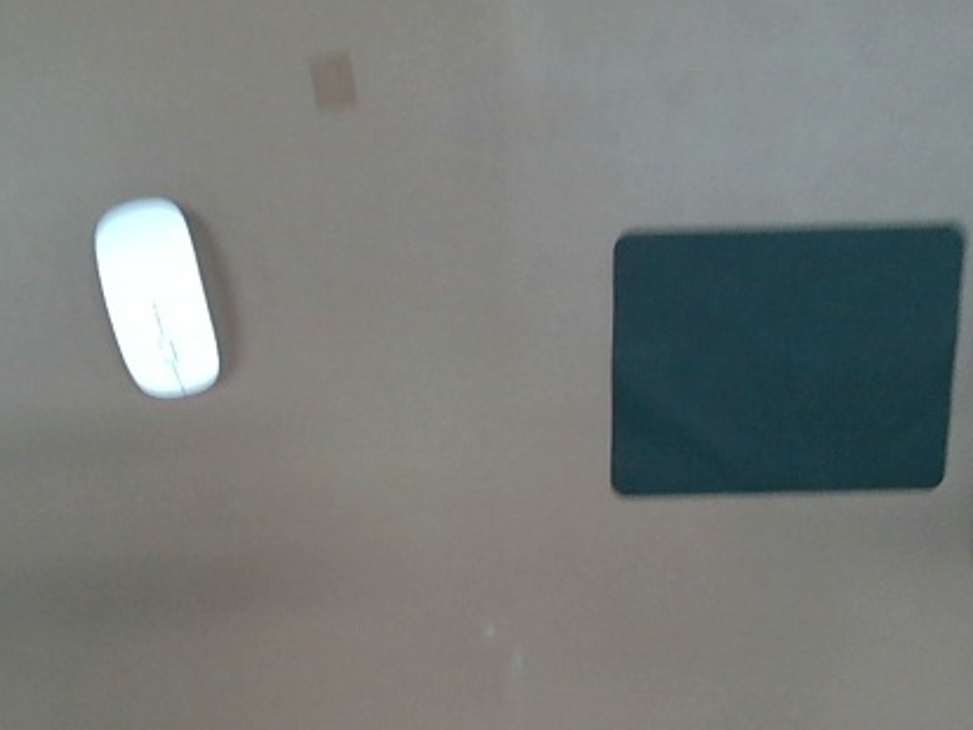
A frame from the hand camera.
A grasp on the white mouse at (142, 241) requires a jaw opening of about 6.1 cm.
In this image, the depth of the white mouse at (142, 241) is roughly 53.7 cm.
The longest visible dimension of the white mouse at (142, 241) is 11.7 cm.
